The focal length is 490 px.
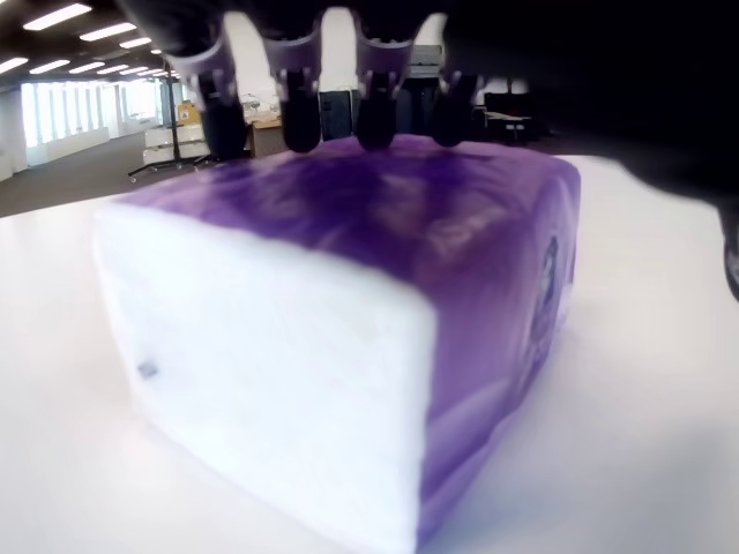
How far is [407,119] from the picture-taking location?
612.0 centimetres

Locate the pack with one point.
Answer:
[346, 287]
